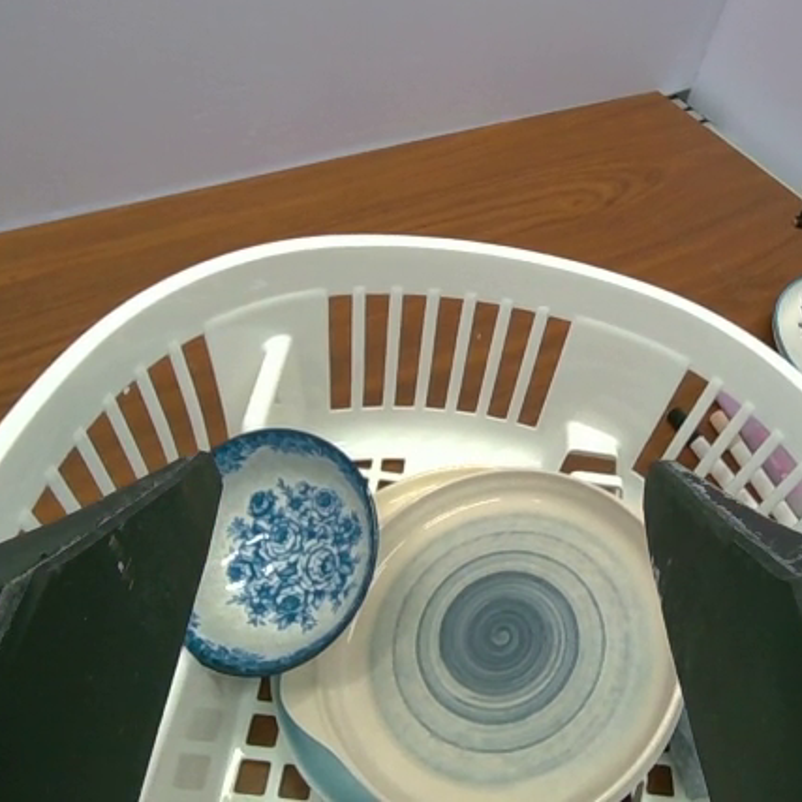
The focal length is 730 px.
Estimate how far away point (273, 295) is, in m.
0.407
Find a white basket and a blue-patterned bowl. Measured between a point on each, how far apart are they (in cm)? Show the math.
White basket: pixel (432, 337), depth: about 45.6 cm
Blue-patterned bowl: pixel (292, 558), depth: about 39.8 cm
Difference in the image plane: about 14.3 cm
Depth difference = 45.6 - 39.8 = 5.8 cm
Total distance = sqrt(difference in the image plane^2 + depth difference^2) = sqrt(14.3^2 + 5.8^2) = 15.4 cm
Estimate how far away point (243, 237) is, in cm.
63.4
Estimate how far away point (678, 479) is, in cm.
12.8
